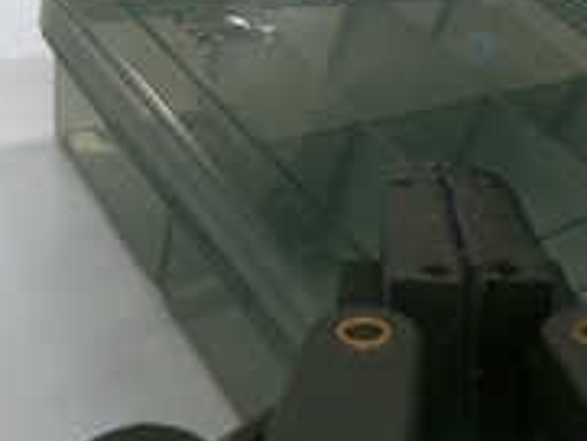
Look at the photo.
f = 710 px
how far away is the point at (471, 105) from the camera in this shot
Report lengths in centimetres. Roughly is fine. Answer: 19 centimetres.
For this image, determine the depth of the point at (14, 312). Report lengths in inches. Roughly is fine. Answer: 6 inches.
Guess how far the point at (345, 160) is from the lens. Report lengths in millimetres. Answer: 161 millimetres.
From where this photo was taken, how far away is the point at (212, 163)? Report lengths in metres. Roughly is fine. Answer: 0.14 metres.
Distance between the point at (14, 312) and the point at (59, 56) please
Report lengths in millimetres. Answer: 60 millimetres.
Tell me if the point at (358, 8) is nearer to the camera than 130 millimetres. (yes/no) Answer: No.
